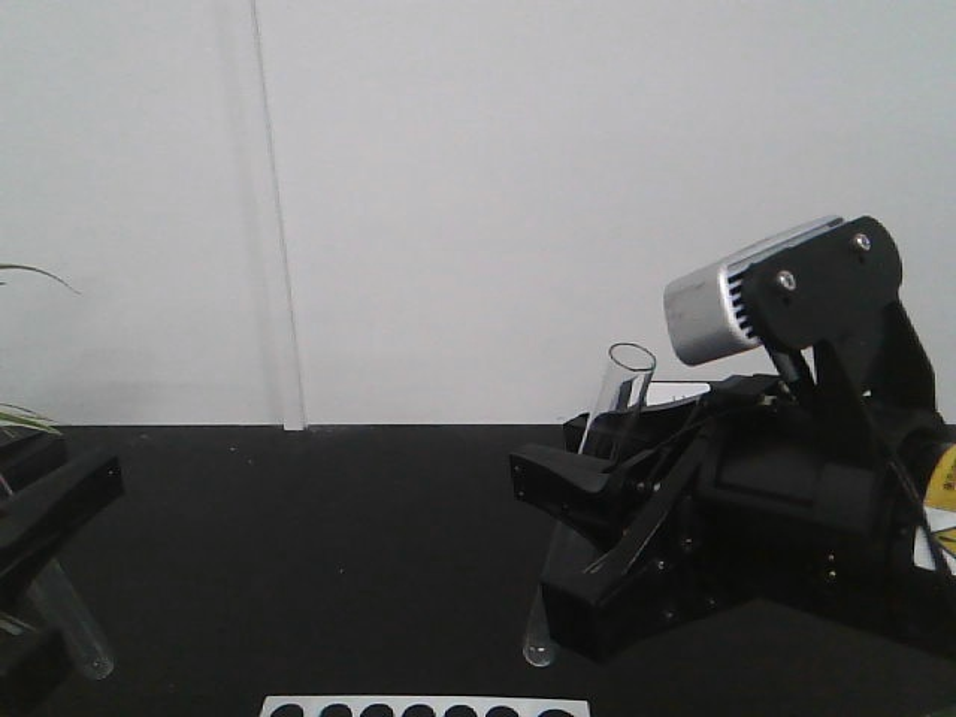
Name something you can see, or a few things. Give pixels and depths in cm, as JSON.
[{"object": "tall clear test tube", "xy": [637, 362], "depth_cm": 96.7}, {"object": "green plant leaves", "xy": [12, 417], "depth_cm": 55.8}]
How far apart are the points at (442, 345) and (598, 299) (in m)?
0.209
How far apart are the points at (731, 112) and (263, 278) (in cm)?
58.9
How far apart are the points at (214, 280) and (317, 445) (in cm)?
24.9
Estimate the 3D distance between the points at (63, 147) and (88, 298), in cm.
18.9
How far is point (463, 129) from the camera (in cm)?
84.3
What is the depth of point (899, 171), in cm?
86.4
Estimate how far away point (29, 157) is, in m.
0.850
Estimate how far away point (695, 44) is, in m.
0.811
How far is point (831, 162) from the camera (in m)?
0.862
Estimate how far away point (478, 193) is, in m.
0.874
